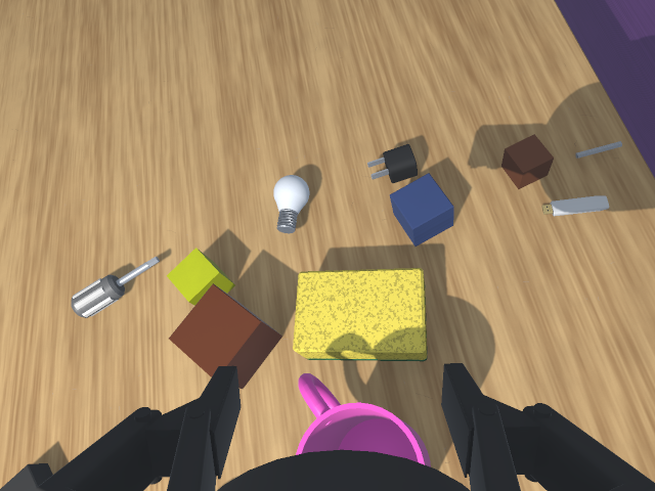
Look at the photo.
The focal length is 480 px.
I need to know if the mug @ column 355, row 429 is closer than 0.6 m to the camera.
Yes

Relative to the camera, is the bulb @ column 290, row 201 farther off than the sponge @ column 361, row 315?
Yes

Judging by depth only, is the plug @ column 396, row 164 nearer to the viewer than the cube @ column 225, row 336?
No

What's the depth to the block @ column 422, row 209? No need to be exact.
0.38 m

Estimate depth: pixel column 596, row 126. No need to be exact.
0.41 m

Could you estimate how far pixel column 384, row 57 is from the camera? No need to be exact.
0.49 m

